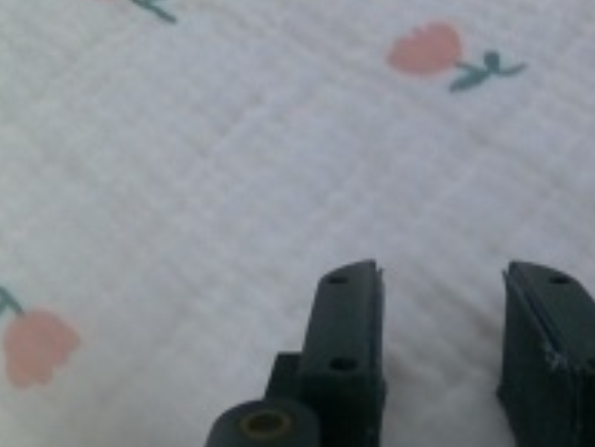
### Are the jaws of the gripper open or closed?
The jaws of the gripper are open.

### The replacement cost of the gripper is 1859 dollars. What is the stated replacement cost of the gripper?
The stated replacement cost is 1859 dollars.

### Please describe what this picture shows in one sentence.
The picture shows the dark jaws of a gripper over a pale, textured fabric printed with pink flowers that have green stems.

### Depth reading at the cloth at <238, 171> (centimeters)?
15 cm

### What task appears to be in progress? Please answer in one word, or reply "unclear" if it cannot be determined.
Unclear

